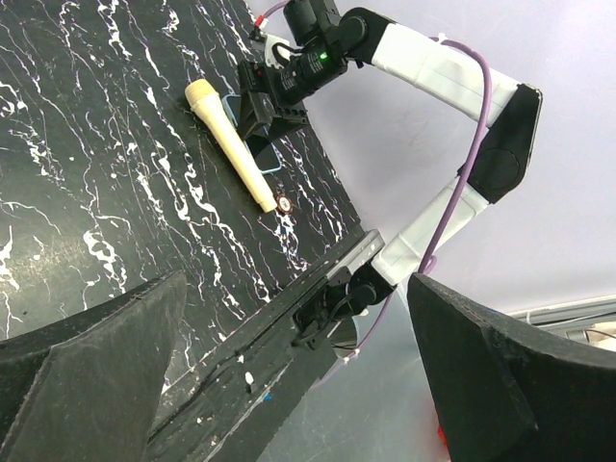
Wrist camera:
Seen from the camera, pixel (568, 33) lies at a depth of 0.60 meters.
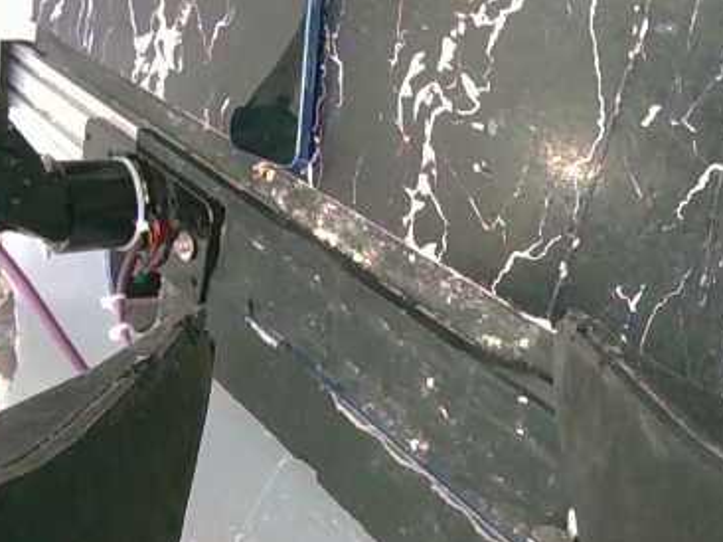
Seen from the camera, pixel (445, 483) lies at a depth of 0.36 meters.
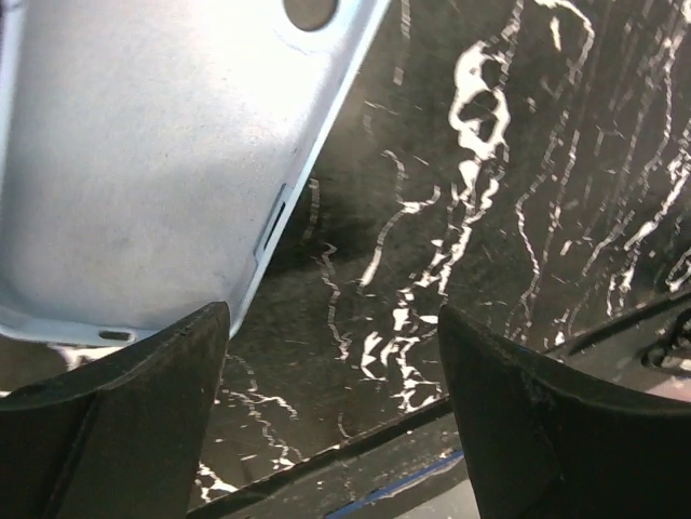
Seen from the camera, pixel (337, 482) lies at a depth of 0.28 meters.
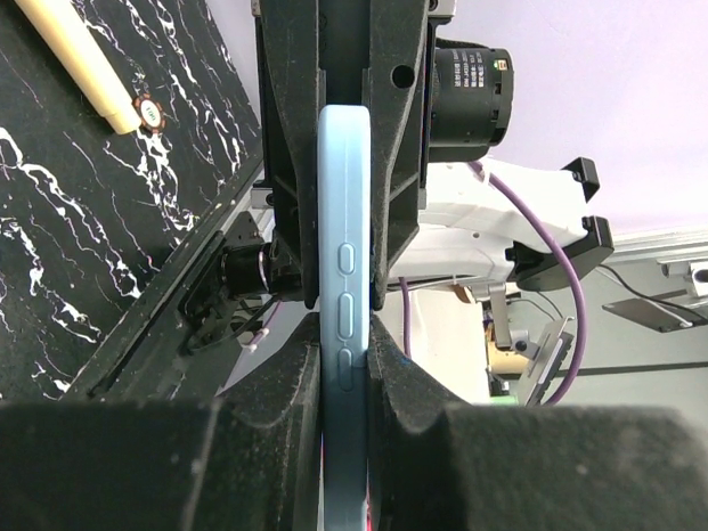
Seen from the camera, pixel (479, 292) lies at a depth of 0.83 meters.
